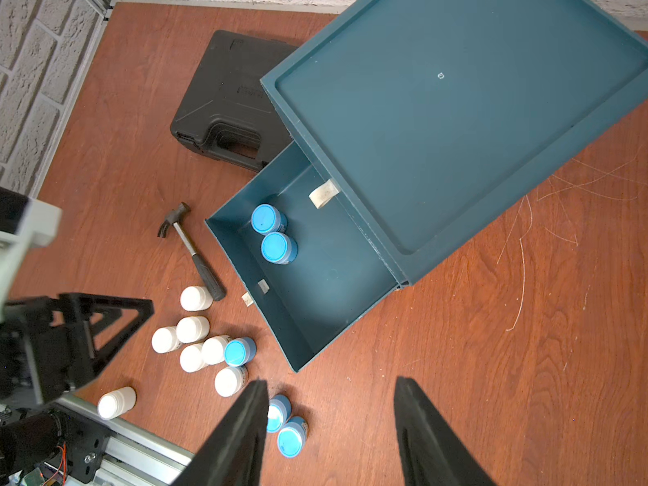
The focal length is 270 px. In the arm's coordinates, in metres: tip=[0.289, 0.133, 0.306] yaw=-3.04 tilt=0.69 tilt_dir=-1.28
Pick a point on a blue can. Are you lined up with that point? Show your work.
Blue can: pixel (269, 221)
Where the gripper would land, going straight down: (369, 329)
Gap right in the picture: about -0.114 m
Gap up in the picture: about 0.121 m
Picture right, in the arm's axes = (cos(yaw), sin(yaw)) = (cos(-3.04), sin(-3.04)) = (-0.995, -0.101)
Picture up, in the arm's axes = (-sin(yaw), cos(yaw)) = (0.101, -0.995)
Move = gap right * picture right + gap up * picture up = -0.114 * (-0.995, -0.101) + 0.121 * (0.101, -0.995) = (0.126, -0.109) m
New position = tip + move = (0.289, 0.133) + (0.126, -0.109) = (0.415, 0.024) m
Distance to move = sqrt(0.126^2 + (-0.109)^2) = 0.167 m
Lined up (within 0.02 m)? 0.167 >= 0.02, so no
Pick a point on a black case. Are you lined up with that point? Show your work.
Black case: pixel (225, 116)
Where the gripper would land, going straight down: (369, 329)
Gap right in the picture: about -0.202 m
Gap up in the picture: about 0.282 m
Picture right, in the arm's axes = (cos(yaw), sin(yaw)) = (cos(-3.04), sin(-3.04)) = (-0.995, -0.101)
Picture up, in the arm's axes = (-sin(yaw), cos(yaw)) = (0.101, -0.995)
Move = gap right * picture right + gap up * picture up = -0.202 * (-0.995, -0.101) + 0.282 * (0.101, -0.995) = (0.229, -0.260) m
New position = tip + move = (0.289, 0.133) + (0.229, -0.260) = (0.518, -0.127) m
Distance to move = sqrt(0.229^2 + (-0.260)^2) = 0.346 m
Lined up (within 0.02 m)? 0.346 >= 0.02, so no
